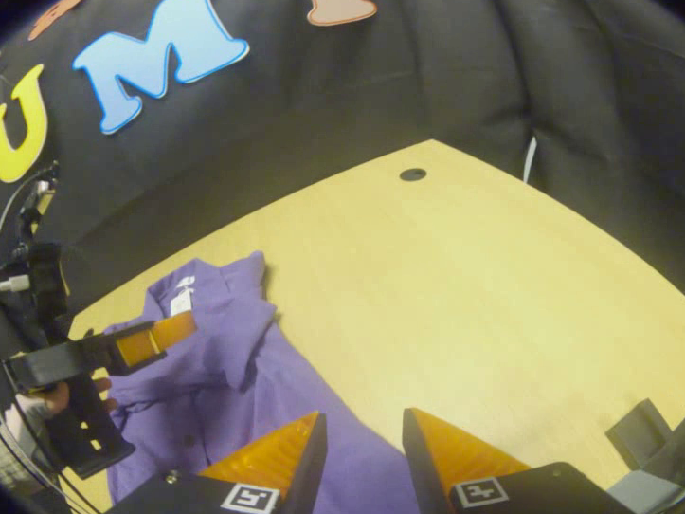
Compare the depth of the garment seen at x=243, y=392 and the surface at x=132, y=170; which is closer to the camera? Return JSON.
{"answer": "garment seen at x=243, y=392"}
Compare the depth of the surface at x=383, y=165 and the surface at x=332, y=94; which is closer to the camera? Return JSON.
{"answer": "surface at x=332, y=94"}
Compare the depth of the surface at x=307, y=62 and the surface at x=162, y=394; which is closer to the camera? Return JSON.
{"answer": "surface at x=162, y=394"}
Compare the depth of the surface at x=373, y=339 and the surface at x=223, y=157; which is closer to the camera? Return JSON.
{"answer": "surface at x=373, y=339"}
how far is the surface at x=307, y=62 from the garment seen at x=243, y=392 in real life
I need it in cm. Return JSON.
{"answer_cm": 66.2}
